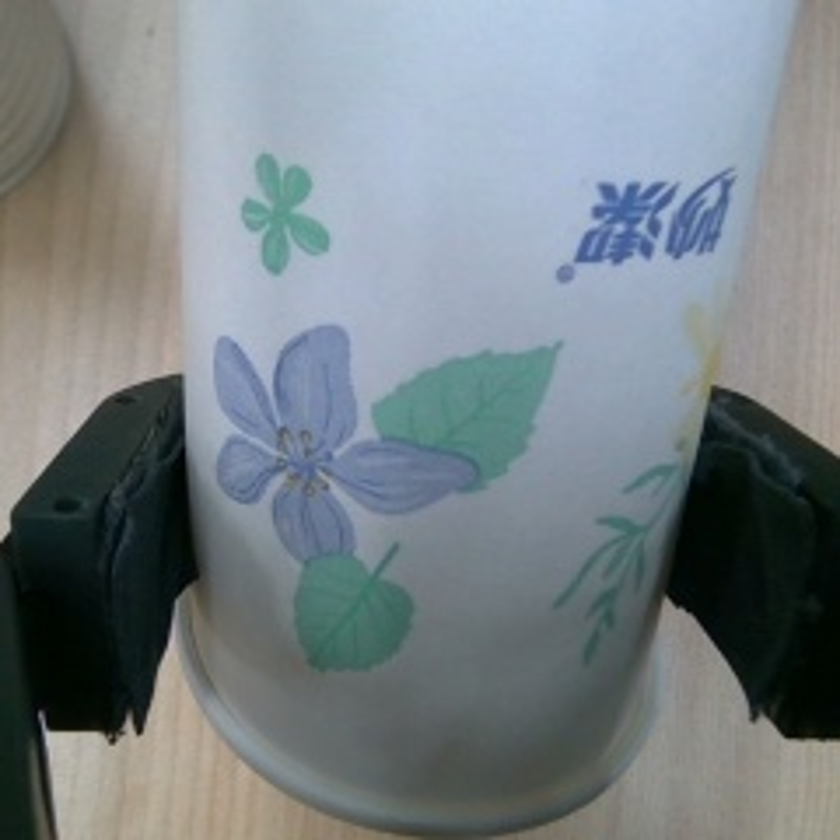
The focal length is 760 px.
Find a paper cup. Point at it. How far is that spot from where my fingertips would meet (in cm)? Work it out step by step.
Where the fingertips would meet: pixel (410, 434), depth ≈ 11.2 cm
Paper cup: pixel (474, 162), depth ≈ 5.6 cm
Ahead = object depth - fingertip depth = 5.6 - 11.2 = -5.6 cm
Right of the fingertips ≈ 0.0 cm
Down from the fingertips ≈ -2.1 cm
Distance = √(ahead² + right² + down²) = √((-5.6)² + 0.0² + (-2.1)²) = 6.0 cm
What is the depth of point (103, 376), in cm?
17.7
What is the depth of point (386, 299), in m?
0.062
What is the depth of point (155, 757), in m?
0.170
